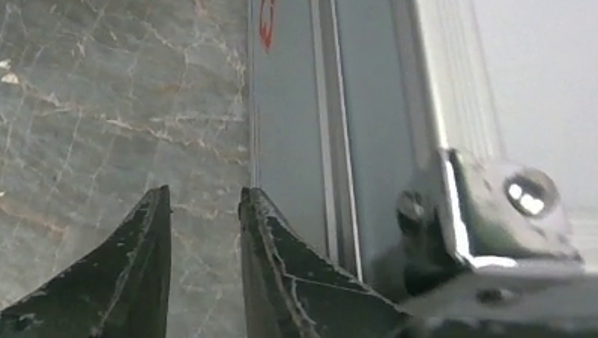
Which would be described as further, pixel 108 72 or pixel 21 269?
pixel 108 72

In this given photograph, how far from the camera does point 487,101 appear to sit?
0.093m

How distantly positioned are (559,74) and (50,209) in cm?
18.7

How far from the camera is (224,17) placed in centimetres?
27.9

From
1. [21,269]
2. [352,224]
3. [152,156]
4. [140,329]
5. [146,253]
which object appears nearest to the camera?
[140,329]

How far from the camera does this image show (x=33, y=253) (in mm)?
224

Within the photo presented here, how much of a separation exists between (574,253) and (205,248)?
6.57 inches

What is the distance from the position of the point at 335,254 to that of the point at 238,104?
0.463 feet

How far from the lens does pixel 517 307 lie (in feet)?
0.322

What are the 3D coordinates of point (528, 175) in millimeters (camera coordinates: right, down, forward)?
(29, 1, 90)

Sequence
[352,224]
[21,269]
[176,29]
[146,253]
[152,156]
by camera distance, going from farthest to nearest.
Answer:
[176,29] → [152,156] → [21,269] → [352,224] → [146,253]

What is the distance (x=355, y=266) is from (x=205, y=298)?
0.121 m

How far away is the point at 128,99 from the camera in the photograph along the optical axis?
0.254 m

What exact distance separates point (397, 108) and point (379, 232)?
0.070 feet

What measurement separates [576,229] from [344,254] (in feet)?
0.160

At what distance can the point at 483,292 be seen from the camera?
0.302 feet

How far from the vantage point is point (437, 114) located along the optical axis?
9.2 cm

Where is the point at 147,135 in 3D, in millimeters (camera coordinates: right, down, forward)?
(-60, -13, 250)

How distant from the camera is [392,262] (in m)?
0.105

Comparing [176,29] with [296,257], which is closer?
[296,257]

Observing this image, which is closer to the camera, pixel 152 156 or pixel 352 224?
pixel 352 224

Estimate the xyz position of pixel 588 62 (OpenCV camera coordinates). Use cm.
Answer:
(4.2, -1.6, 10.0)

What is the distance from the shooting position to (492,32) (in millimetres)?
98
